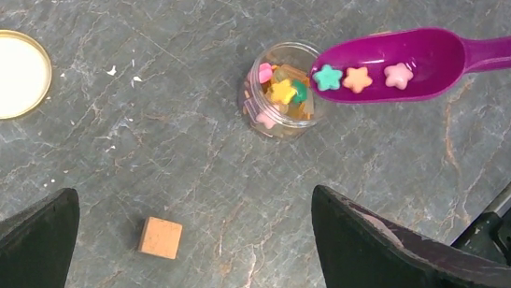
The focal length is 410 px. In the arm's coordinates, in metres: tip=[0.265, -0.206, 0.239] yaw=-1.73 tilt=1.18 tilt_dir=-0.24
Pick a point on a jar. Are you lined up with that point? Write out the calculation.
Jar: pixel (278, 120)
Spot straight below the gripper: (151, 234)
Error right in the image ~ 0.117 m
Error up in the image ~ 0.105 m
Image right, in the arm's axes = (cos(yaw), sin(yaw)) = (cos(-1.73), sin(-1.73)) = (-0.159, -0.987)
Image up, in the arm's axes = (-sin(yaw), cos(yaw)) = (0.987, -0.159)
Move = error right * image right + error up * image up = 0.117 * (-0.159, -0.987) + 0.105 * (0.987, -0.159) = (0.085, -0.132) m
Target = tip + move = (0.265, -0.206) + (0.085, -0.132) = (0.350, -0.338) m
Distance to move = sqrt(0.085**2 + (-0.132)**2) = 0.157 m
Lined up (within 0.02 m)? 0.157 >= 0.02, so no
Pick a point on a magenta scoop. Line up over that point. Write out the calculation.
Magenta scoop: pixel (441, 55)
Spot straight below the gripper: (151, 234)
Error right in the image ~ 0.225 m
Error up in the image ~ 0.135 m
Image right, in the arm's axes = (cos(yaw), sin(yaw)) = (cos(-1.73), sin(-1.73)) = (-0.159, -0.987)
Image up, in the arm's axes = (-sin(yaw), cos(yaw)) = (0.987, -0.159)
Move = error right * image right + error up * image up = 0.225 * (-0.159, -0.987) + 0.135 * (0.987, -0.159) = (0.097, -0.244) m
Target = tip + move = (0.265, -0.206) + (0.097, -0.244) = (0.362, -0.450) m
Distance to move = sqrt(0.097**2 + (-0.244)**2) = 0.263 m
Lined up before moving (within 0.02 m)? 0.263 >= 0.02, so no
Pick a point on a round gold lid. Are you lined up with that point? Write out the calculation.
Round gold lid: pixel (1, 66)
Spot straight below the gripper: (151, 234)
Error right in the image ~ -0.140 m
Error up in the image ~ 0.150 m
Image right, in the arm's axes = (cos(yaw), sin(yaw)) = (cos(-1.73), sin(-1.73)) = (-0.159, -0.987)
Image up, in the arm's axes = (-sin(yaw), cos(yaw)) = (0.987, -0.159)
Move = error right * image right + error up * image up = -0.140 * (-0.159, -0.987) + 0.150 * (0.987, -0.159) = (0.170, 0.114) m
Target = tip + move = (0.265, -0.206) + (0.170, 0.114) = (0.435, -0.092) m
Distance to move = sqrt(0.170**2 + 0.114**2) = 0.205 m
Lined up (within 0.02 m)? 0.205 >= 0.02, so no
